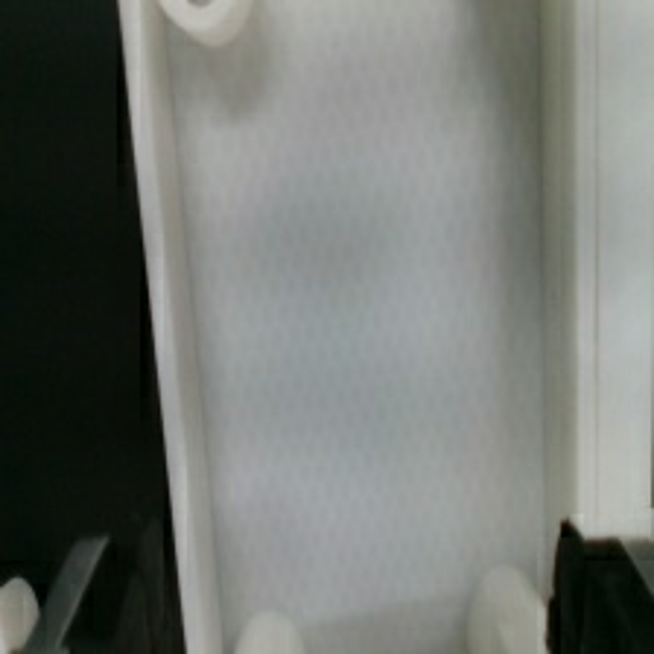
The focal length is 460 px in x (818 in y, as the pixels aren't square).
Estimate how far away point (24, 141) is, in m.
0.175
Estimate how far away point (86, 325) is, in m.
0.184
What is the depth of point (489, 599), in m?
0.192
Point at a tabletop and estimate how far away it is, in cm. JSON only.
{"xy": [351, 293], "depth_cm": 18.4}
